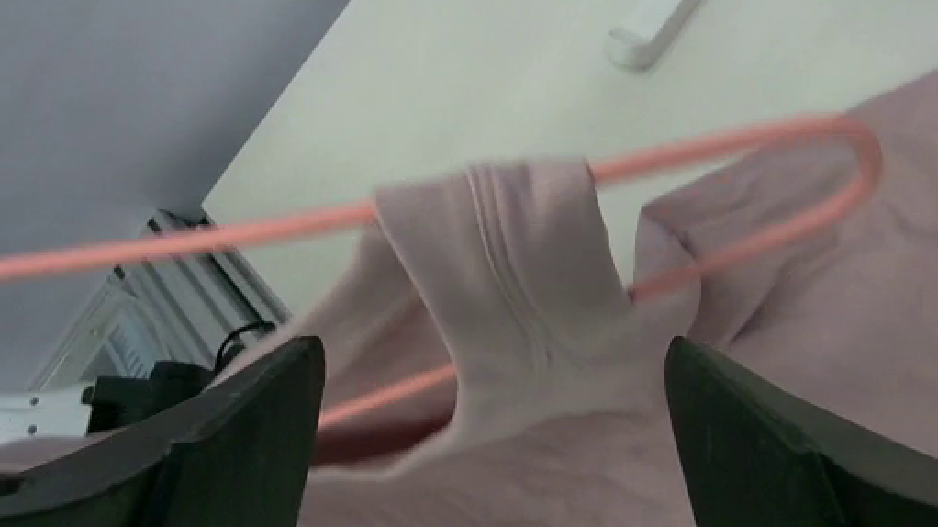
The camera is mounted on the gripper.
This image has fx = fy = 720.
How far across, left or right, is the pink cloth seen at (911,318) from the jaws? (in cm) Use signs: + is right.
+21.6
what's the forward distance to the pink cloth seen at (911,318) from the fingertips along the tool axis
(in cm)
13.5
